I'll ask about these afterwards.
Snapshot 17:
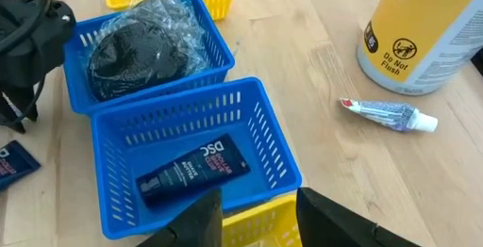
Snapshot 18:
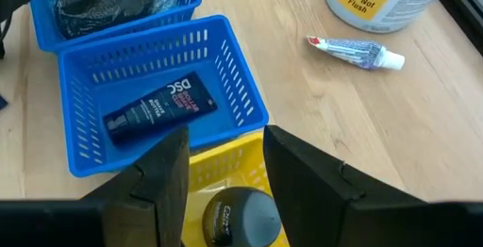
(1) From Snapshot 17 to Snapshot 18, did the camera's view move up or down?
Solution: down
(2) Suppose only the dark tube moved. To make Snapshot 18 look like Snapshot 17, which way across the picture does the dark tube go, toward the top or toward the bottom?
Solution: toward the bottom
